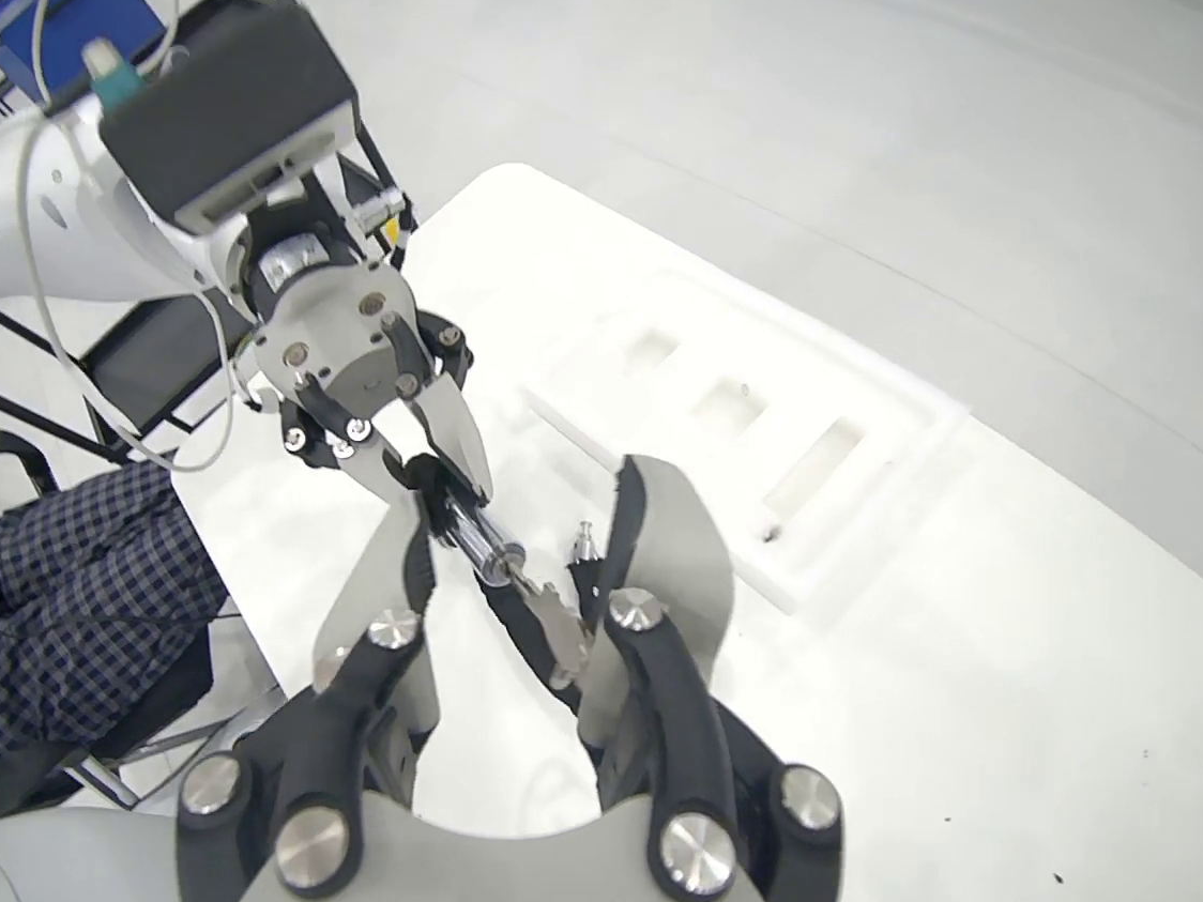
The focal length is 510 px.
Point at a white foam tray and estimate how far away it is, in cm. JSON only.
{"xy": [794, 429], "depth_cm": 40.8}
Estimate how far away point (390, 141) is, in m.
1.624
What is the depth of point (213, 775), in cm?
6.8
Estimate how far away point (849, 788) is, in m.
0.342
